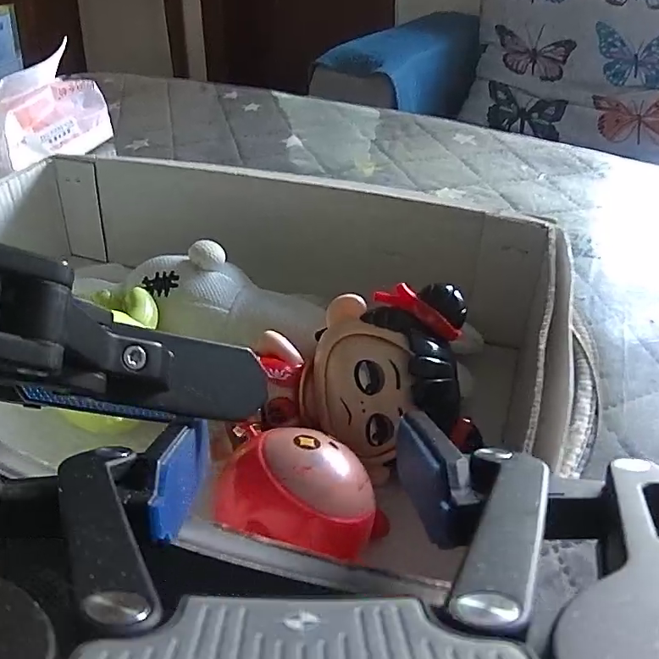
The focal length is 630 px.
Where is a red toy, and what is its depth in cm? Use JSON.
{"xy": [294, 486], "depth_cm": 16.2}
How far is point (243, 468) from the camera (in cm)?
16.8
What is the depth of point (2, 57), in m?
3.760
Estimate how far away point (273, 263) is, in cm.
31.0
